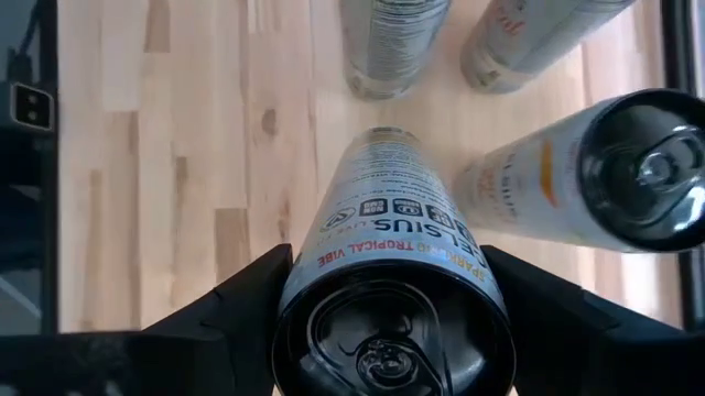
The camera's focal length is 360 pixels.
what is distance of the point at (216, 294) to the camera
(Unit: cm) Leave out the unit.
7.1
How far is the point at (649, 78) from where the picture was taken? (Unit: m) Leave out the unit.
0.421
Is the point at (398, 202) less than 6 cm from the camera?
No.
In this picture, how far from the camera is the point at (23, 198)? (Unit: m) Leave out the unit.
0.413
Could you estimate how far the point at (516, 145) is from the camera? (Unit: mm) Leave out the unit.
178
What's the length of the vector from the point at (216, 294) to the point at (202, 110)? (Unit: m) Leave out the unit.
0.401
